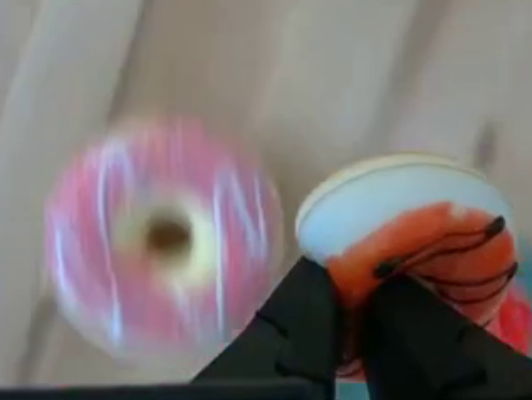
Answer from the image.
- A gripper starting at the camera moves straight at a fixed speed. Which of the pink-frosted donut @ [155, 294] or the small donut @ [405, 215] takes less time to reach?
- the small donut
- If you subtract the horizontal image position of the pink-frosted donut @ [155, 294] from that of the small donut @ [405, 215], measured from the left edge, is the result positive?
- yes
- After rotating the photo 90 degrees clockwise, is the pink-frosted donut @ [155, 294] lower or higher than the small donut @ [405, 215]?
- higher
- If fog creeps into the image from the top edge, which of the pink-frosted donut @ [155, 294] or the small donut @ [405, 215] is swallowed first?
- the small donut
- Which of the pink-frosted donut @ [155, 294] or the small donut @ [405, 215] would a ball rolled straight from the camera at constant speed hit first, if aimed at each in turn?
- the small donut
- If the photo were a map with north at the top, would the small donut @ [405, 215] be south of the pink-frosted donut @ [155, 294]?
- no
